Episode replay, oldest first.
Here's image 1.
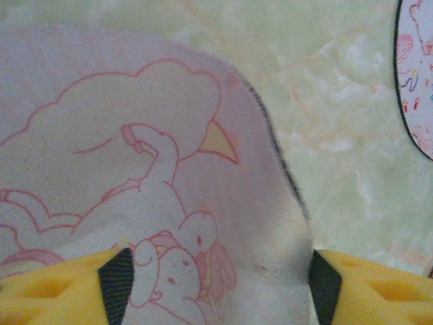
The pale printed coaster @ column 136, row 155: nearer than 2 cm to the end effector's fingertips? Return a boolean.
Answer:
false
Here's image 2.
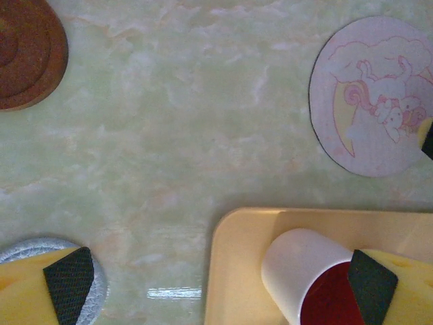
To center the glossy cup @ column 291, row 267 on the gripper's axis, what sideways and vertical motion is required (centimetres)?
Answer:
right: 6.2, then down: 11.8
